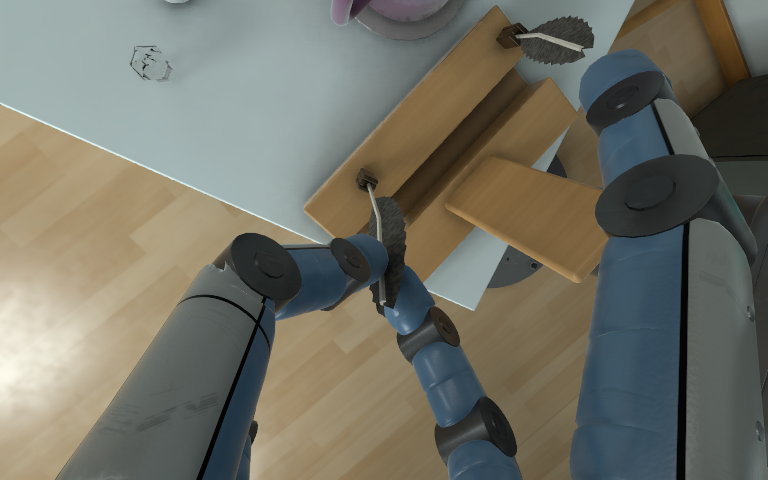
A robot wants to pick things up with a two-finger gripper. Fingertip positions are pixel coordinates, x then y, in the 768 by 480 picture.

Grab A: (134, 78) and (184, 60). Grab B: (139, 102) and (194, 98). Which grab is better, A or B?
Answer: A

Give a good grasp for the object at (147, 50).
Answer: [[141, 98], [178, 41]]

